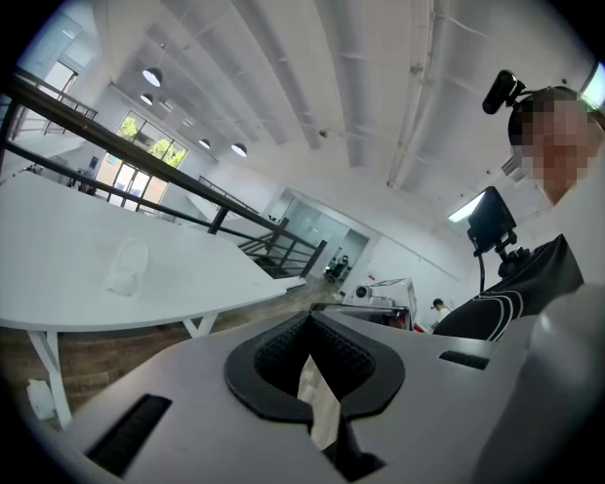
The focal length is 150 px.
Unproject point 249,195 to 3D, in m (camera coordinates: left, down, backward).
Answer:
(2.453, -2.134, -6.417)

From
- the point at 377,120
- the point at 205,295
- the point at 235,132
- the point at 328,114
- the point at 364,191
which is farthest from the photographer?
the point at 235,132

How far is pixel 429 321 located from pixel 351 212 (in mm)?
4137

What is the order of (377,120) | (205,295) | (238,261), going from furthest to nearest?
(377,120)
(238,261)
(205,295)

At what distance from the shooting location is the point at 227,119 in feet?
16.858

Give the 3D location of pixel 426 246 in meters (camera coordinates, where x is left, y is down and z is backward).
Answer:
(-3.705, 0.139, -3.610)

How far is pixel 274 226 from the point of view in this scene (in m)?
2.033

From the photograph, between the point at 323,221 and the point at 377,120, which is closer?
the point at 377,120

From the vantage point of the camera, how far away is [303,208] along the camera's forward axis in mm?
7729

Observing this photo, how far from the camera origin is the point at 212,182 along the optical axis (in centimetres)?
739.8

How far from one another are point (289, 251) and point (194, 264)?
7.607ft

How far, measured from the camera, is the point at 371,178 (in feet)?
15.007

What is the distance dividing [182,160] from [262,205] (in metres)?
5.771

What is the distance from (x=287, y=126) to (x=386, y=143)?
3756mm

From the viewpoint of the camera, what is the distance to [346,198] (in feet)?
15.566

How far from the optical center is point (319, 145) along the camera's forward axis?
16.737ft

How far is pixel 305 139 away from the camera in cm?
476.3

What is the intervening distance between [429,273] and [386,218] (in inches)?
83.85

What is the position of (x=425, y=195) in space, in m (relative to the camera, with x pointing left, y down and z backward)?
(-3.760, -1.415, -3.587)

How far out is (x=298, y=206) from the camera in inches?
308.63

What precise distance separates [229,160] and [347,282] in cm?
885.6

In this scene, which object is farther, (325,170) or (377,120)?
(325,170)

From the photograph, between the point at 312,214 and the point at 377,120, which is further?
the point at 312,214
